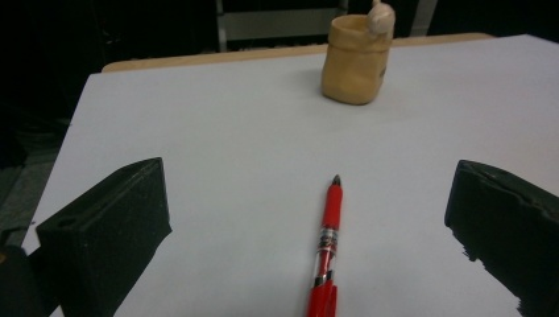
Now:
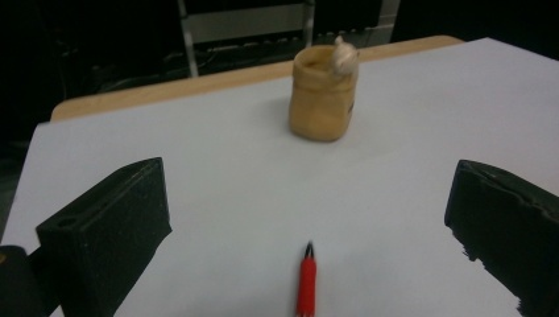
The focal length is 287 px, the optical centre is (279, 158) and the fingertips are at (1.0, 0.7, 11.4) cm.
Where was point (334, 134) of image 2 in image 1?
[364, 96]
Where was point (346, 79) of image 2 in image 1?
[380, 40]
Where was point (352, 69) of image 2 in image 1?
[388, 27]
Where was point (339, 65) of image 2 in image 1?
[376, 22]
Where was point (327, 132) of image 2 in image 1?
[358, 94]
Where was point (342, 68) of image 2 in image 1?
[378, 24]
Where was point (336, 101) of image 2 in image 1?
[369, 61]
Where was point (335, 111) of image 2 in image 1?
[367, 72]
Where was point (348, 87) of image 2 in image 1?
[382, 49]
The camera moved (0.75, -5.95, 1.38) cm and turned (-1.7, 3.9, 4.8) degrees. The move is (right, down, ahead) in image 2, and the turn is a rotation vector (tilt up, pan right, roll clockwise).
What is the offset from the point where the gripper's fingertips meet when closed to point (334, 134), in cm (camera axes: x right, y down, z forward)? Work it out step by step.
Match in image 1: (364, 96)
Lens distortion: small
Corrected for the turn = (364, 96) rotated by (1.7, -3.9, -4.8) degrees = (338, 82)
Disparity in y = 82 − 134 = -52 px
Pixels from centre = 82 − 158 = -76 px
Depth = (focal length × move down − pixels from centre × move ahead) / disparity = (287 × (-5.95) − (-76) × 1.38) / (-52) = (-1707.65 − (-104.88)) / (-52) = -1602.77 / (-52) = 30.8 cm
Right of the camera = (x − centre x) × depth / focal length = (334 − 279) × 30.8 / 287 = 5.9 cm
Down from the camera = (y − centre y) × depth / focal length = (134 − 158) × 30.8 / 287 = -2.6 cm
Offset = (right, down, depth) − fingertips = (5.9, -2.6, 30.8) − (1.0, 0.7, 11.4) = (4.9, -3.3, 19.4) cm
Between the fingers? no
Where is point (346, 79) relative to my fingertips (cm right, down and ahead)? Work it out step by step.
Match in image 1: (380, 40)
Lens distortion: small
Corrected for the turn = (380, 40) rotated by (1.7, -3.9, -4.8) degrees = (349, 25)
Disparity in y = 25 − 79 = -54 px
Pixels from centre = 25 − 158 = -133 px
Depth = (focal length × move down − pixels from centre × move ahead) / disparity = (287 × (-5.95) − (-133) × 1.38) / (-54) = (-1707.65 − (-183.54)) / (-54) = -1524.11 / (-54) = 28.2 cm
Right of the camera = (x − centre x) × depth / focal length = (346 − 279) × 28.2 / 287 = 6.6 cm
Down from the camera = (y − centre y) × depth / focal length = (79 − 158) × 28.2 / 287 = -7.8 cm
Offset = (right, down, depth) − fingertips = (6.6, -7.8, 28.2) − (1.0, 0.7, 11.4) = (5.6, -8.5, 16.8) cm
Between the fingers? no
